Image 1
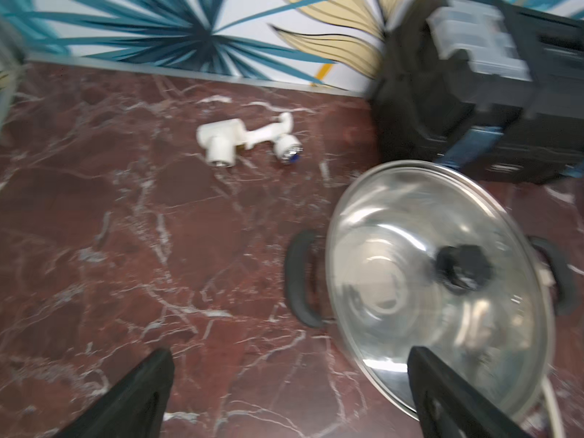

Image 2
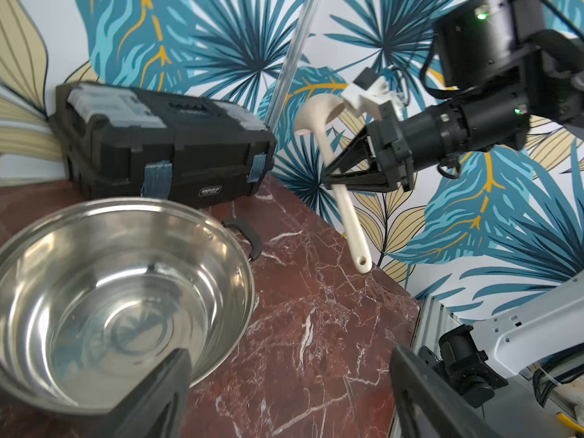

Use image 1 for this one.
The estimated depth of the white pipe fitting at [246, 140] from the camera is 15 inches.
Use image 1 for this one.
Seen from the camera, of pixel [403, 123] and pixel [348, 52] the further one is pixel [348, 52].
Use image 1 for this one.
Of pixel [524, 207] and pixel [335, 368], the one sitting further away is pixel [524, 207].
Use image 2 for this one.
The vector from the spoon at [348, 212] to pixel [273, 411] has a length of 11 inches.
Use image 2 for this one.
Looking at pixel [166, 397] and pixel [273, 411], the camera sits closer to pixel [166, 397].
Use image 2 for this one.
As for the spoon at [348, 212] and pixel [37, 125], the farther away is pixel [37, 125].
